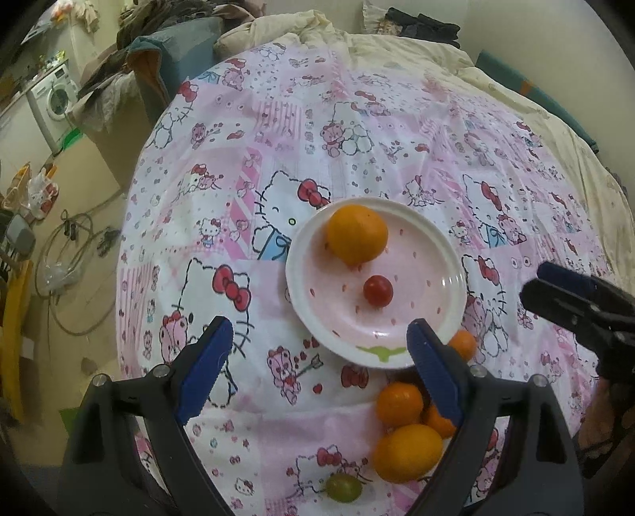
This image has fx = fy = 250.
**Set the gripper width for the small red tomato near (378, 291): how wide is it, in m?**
About 0.034 m.

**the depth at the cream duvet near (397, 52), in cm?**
Its depth is about 80.0 cm.

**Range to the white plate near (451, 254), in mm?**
Maybe 263 mm.

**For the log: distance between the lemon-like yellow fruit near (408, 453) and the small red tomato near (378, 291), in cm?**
15.7 cm or so.

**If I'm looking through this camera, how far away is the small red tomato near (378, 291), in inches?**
Looks like 9.3 in.

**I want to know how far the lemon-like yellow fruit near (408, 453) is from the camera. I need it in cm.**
Around 13.7 cm.

